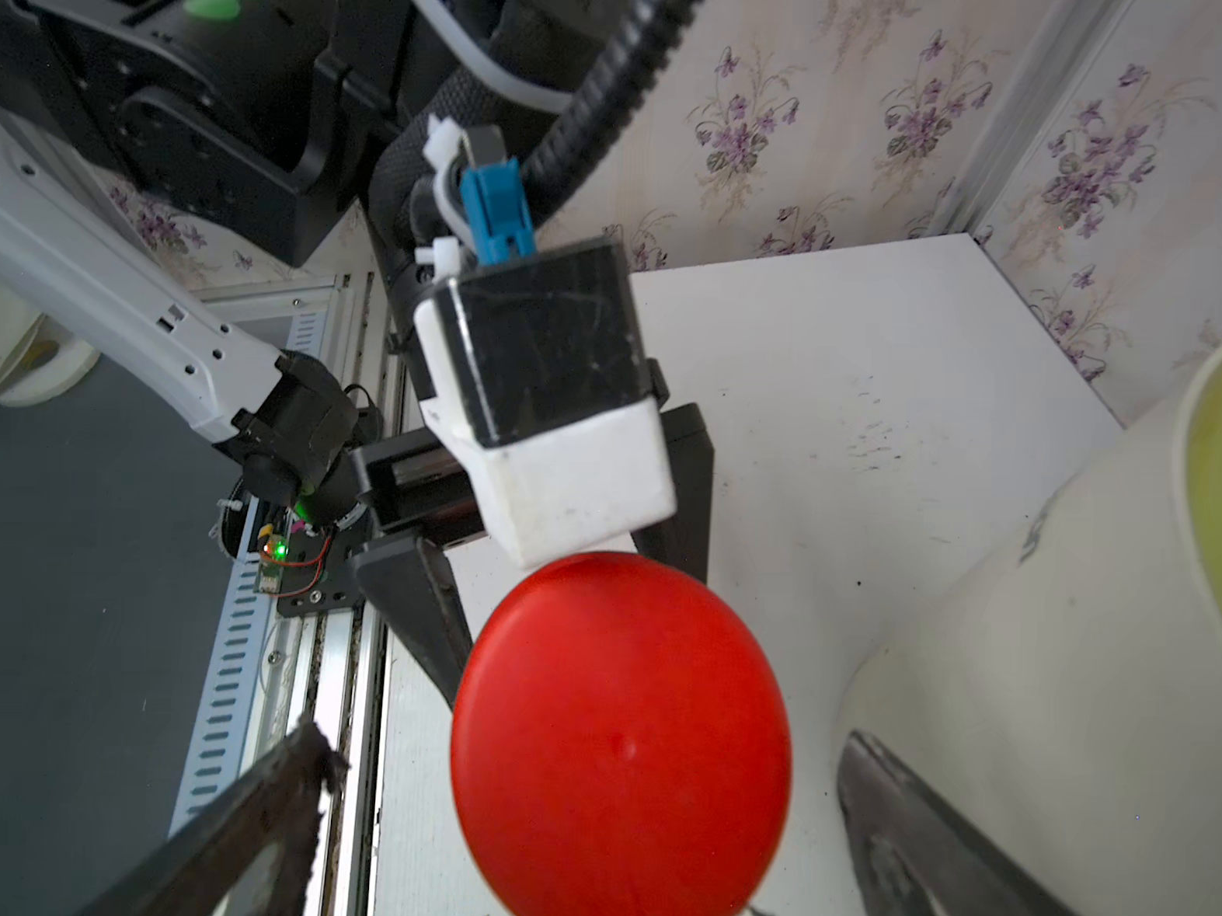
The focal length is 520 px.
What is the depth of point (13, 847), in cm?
36.0
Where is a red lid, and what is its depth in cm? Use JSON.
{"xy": [623, 736], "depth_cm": 10.0}
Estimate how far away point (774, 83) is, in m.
0.55
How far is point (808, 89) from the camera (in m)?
0.56
